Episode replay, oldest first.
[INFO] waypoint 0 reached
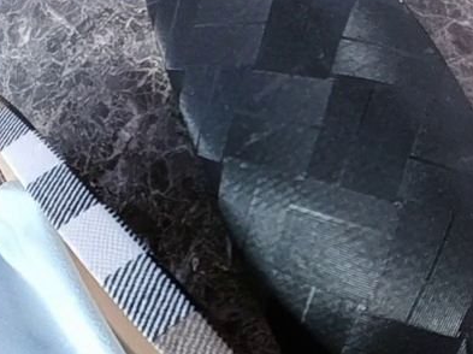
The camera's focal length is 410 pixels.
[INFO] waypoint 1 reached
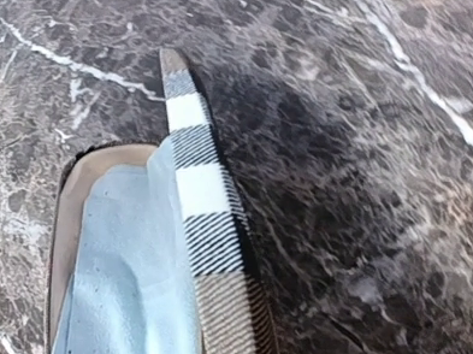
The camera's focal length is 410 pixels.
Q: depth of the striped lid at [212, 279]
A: approx. 3.4 inches
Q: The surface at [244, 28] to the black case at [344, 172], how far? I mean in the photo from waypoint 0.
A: approx. 1.6 inches
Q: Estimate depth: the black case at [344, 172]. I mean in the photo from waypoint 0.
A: approx. 2.9 inches
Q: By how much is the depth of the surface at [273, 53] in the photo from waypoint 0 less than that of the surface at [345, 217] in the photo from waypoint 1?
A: 3.3 inches
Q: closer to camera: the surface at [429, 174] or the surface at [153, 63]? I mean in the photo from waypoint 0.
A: the surface at [429, 174]
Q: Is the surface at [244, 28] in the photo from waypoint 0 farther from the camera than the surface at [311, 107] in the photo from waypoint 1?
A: nope
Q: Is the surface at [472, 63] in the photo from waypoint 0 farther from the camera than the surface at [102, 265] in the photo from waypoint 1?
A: nope
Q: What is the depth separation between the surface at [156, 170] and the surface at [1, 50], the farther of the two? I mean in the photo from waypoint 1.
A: approx. 5.2 inches
